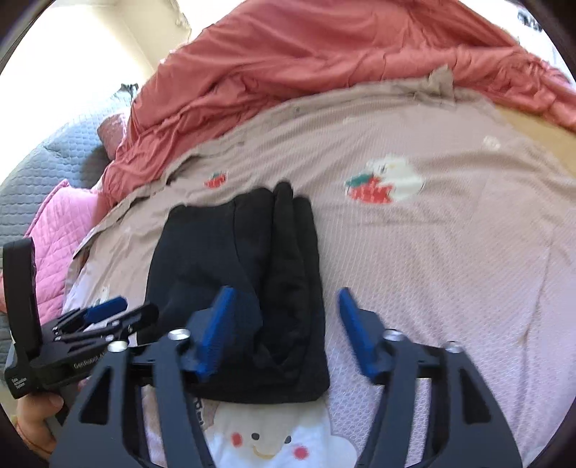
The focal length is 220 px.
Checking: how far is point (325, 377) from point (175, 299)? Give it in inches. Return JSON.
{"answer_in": 5.7}

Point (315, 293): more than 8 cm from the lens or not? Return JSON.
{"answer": true}

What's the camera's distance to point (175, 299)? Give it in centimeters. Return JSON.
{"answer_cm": 17.9}

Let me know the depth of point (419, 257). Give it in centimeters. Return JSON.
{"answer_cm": 17.1}

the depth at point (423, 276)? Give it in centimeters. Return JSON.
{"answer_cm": 15.9}

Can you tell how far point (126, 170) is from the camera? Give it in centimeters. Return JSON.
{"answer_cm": 54.2}

